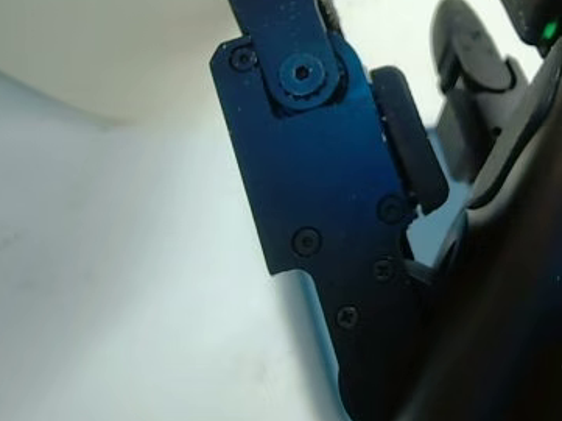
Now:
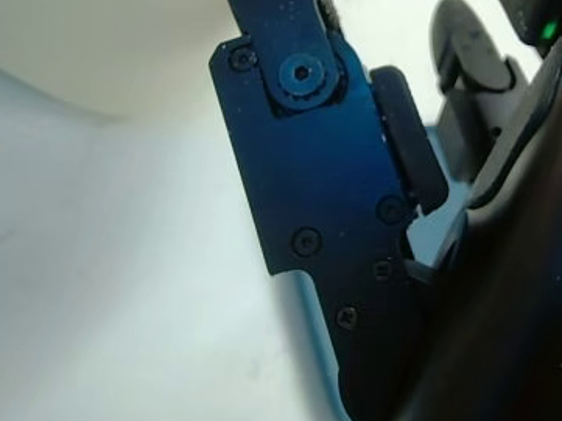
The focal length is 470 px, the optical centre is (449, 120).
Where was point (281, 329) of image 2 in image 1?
[285, 331]
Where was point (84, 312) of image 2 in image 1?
[90, 314]
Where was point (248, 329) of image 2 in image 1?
[253, 331]
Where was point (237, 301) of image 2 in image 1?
[242, 303]
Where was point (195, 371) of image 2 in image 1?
[200, 373]
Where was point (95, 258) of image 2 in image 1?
[101, 260]
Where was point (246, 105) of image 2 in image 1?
on the gripper
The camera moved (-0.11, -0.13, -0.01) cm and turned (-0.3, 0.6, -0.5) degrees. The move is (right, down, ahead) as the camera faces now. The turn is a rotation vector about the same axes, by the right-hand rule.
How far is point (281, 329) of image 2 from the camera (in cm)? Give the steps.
In image 1: (285, 331)
Lens distortion: small
Corrected for the turn = (285, 331) rotated by (0.3, -0.6, 0.5) degrees = (278, 327)
Disparity in x = 278 − 281 = -3 px, too small to triangulate
Estimated depth ≈ 23.3 cm
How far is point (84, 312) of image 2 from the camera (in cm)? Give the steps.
In image 1: (90, 314)
Lens distortion: small
Corrected for the turn = (90, 314) rotated by (0.3, -0.6, 0.5) degrees = (81, 310)
Disparity in x = 81 − 84 = -3 px, too small to triangulate
Estimated depth ≈ 18.2 cm
